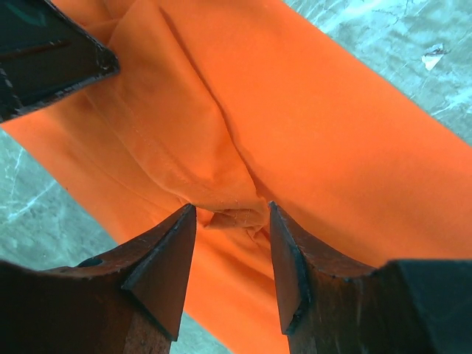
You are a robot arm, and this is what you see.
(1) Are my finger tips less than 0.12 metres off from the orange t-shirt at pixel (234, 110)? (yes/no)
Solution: Yes.
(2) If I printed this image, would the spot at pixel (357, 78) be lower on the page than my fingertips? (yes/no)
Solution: No.
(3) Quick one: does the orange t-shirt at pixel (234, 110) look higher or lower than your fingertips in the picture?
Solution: Higher.
